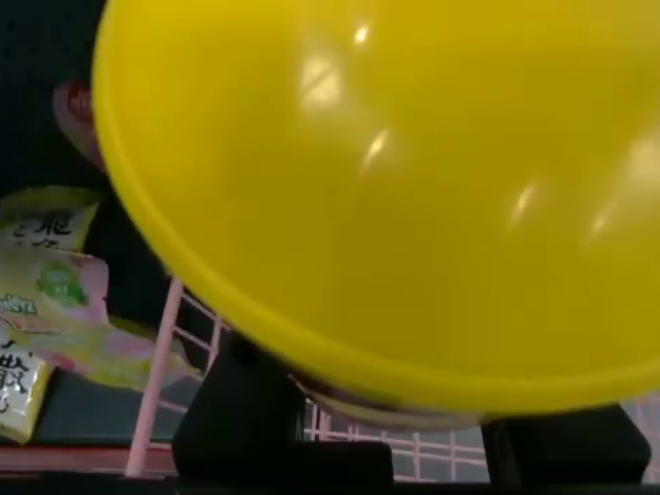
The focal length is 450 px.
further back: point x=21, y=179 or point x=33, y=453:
Point x=21, y=179
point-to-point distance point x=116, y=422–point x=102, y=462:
4.0cm
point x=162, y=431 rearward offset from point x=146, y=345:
8.0cm
